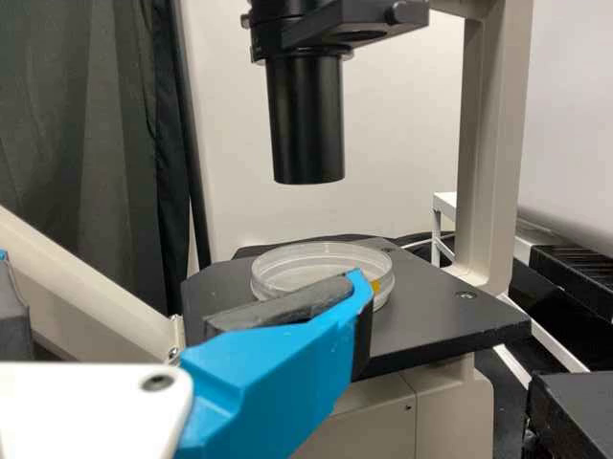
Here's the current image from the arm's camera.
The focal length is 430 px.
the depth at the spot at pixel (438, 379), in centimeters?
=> 27.4 centimeters
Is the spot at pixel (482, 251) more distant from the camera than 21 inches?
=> Nope
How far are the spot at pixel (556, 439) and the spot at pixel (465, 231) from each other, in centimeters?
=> 15.5 centimeters
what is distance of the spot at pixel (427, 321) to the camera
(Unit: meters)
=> 0.246 meters
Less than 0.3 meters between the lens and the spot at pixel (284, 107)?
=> Yep
